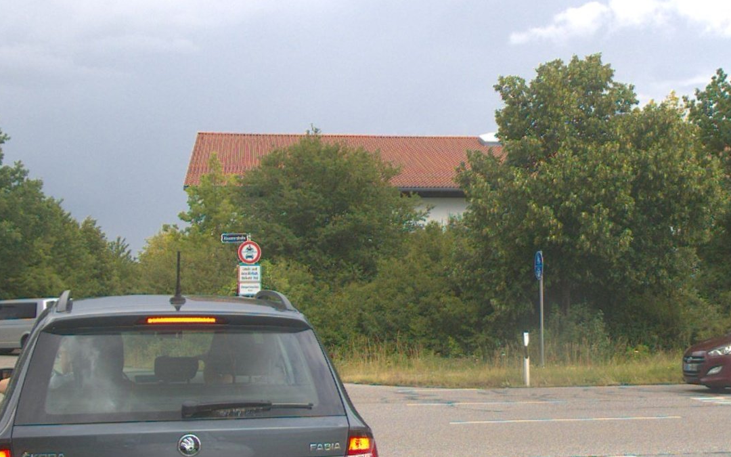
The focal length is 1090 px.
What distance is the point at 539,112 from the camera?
3051 centimetres

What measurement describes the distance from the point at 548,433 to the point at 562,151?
17619mm

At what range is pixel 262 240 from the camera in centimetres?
3526

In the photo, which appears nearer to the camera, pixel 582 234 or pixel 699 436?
pixel 699 436

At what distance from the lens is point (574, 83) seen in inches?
1222

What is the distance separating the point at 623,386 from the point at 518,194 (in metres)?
9.66

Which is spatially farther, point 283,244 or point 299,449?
point 283,244

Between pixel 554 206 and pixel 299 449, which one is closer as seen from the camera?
pixel 299 449

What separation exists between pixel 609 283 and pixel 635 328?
3709mm

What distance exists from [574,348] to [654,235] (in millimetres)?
3868

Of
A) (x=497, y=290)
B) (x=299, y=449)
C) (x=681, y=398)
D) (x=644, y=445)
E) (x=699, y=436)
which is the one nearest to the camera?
(x=299, y=449)

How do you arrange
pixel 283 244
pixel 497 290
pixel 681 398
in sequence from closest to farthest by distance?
1. pixel 681 398
2. pixel 497 290
3. pixel 283 244

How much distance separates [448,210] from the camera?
4692 centimetres

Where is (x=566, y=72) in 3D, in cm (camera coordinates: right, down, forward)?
(568, -420, 3075)

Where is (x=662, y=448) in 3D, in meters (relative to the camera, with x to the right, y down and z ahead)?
(2.86, 2.02, 10.30)

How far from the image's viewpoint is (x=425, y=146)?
57058 mm

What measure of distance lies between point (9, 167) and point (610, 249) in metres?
26.8

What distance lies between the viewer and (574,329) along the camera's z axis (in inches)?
1133

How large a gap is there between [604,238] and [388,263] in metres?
7.89

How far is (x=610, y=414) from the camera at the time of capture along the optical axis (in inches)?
566

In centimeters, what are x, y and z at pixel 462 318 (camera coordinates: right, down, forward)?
(290, 254, 3235)

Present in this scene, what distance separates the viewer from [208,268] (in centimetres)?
3511

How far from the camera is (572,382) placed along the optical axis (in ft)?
69.4
